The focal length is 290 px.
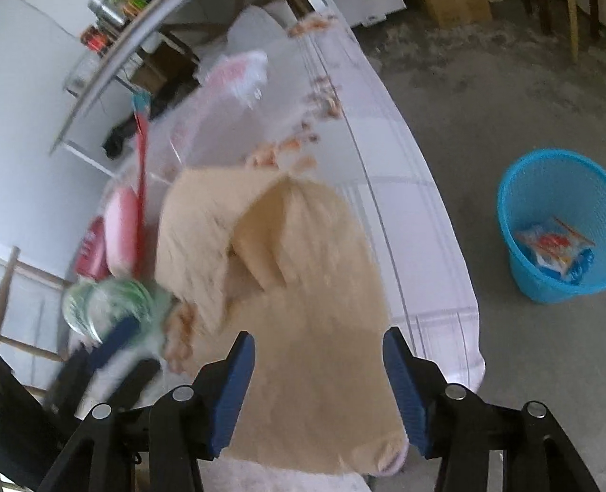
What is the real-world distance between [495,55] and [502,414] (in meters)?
1.19

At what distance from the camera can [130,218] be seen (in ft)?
0.94

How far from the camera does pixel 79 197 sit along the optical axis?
1.38m

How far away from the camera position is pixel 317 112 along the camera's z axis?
0.787 feet

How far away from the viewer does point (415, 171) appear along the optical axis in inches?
7.73

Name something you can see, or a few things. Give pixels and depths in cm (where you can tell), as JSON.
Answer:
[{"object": "bed", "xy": [415, 218], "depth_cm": 17.2}, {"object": "blue bin", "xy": [567, 232]}]

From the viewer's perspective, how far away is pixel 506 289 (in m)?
0.49

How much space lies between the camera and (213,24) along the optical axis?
50.34 inches

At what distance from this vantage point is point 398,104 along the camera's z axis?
861 mm

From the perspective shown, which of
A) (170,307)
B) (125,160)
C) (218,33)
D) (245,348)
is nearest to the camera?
(245,348)

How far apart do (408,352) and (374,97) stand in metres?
0.23

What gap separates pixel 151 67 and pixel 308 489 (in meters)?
1.87

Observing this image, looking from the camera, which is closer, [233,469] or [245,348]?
[245,348]

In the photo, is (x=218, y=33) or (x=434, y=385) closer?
(x=434, y=385)

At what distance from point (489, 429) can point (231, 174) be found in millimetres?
160

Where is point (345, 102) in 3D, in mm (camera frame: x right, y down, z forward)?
(36, -128, 236)

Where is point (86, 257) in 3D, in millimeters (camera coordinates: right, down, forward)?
(-296, 10, 320)

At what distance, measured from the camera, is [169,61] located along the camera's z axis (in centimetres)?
141.6
